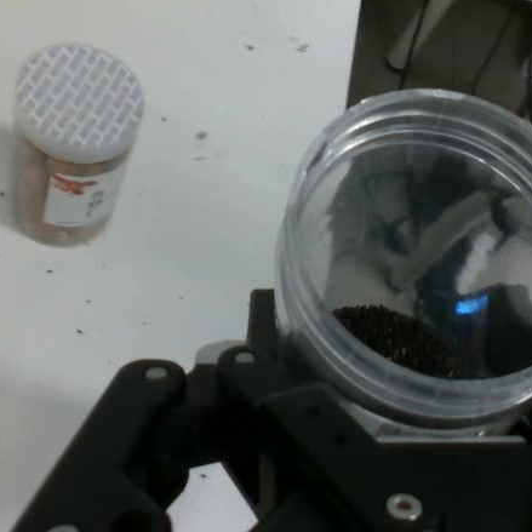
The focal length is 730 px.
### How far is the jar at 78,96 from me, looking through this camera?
0.37 m

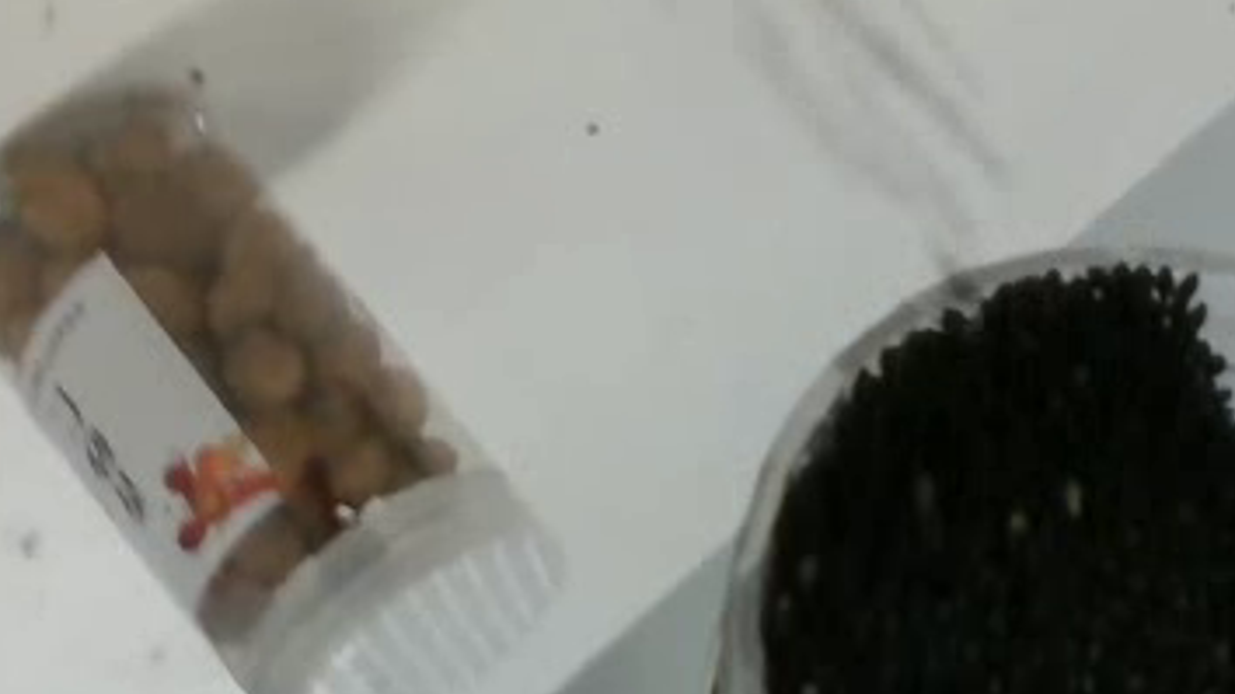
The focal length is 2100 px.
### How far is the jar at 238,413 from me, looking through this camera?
0.38 m

